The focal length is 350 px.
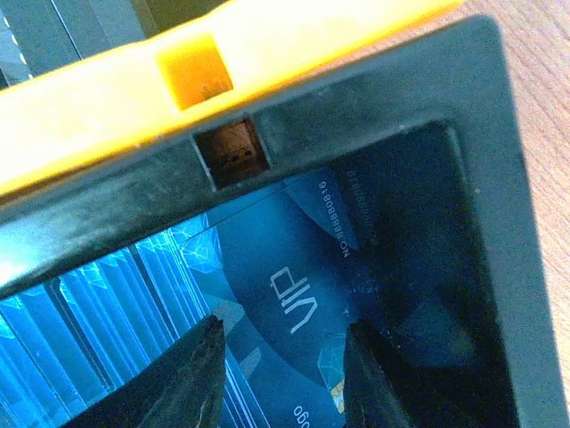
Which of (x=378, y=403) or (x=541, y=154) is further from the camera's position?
(x=541, y=154)

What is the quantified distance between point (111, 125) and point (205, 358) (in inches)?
2.11

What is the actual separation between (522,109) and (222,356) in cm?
13.4

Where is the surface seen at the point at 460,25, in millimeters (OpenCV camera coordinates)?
(23, -24, 45)

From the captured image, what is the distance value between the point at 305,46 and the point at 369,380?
2.56 inches

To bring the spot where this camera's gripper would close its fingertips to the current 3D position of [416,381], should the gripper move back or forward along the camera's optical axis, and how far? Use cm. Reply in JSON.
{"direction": "back", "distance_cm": 3.4}

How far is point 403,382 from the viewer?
6.1cm

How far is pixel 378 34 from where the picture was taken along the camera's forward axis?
0.156 feet

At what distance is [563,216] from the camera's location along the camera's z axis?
0.139 m

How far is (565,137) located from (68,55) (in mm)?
176

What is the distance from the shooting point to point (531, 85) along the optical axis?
0.125m

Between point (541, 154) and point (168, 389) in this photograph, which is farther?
point (541, 154)

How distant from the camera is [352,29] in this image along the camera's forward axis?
0.153ft

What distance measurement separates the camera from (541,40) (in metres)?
0.122

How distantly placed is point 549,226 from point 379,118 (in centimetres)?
13.4

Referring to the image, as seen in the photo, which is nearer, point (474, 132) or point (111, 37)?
point (474, 132)

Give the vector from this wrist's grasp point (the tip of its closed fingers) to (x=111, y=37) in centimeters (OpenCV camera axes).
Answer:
(-5.4, -8.5, 0.8)

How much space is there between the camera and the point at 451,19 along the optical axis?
0.118 metres

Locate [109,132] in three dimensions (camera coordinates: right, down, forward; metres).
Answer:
(-0.023, -0.010, 0.045)

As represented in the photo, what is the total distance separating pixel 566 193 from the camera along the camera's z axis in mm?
137

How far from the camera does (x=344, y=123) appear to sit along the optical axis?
0.046 m

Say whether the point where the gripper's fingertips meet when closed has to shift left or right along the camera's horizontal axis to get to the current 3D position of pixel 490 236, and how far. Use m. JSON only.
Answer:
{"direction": "right", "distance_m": 0.030}

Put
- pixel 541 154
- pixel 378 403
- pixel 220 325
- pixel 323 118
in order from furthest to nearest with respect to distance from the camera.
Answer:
1. pixel 541 154
2. pixel 220 325
3. pixel 378 403
4. pixel 323 118

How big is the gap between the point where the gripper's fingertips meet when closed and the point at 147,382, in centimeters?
4.5

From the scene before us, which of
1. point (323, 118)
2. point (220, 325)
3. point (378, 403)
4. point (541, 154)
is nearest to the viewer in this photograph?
point (323, 118)

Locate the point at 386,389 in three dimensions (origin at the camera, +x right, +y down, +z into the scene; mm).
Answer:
(18, 32, 62)
